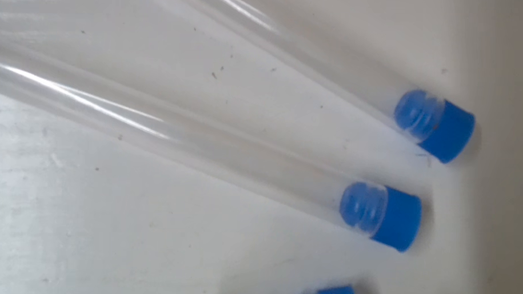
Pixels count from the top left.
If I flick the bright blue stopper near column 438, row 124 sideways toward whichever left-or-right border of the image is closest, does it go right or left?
right
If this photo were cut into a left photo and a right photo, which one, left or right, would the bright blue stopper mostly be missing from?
left
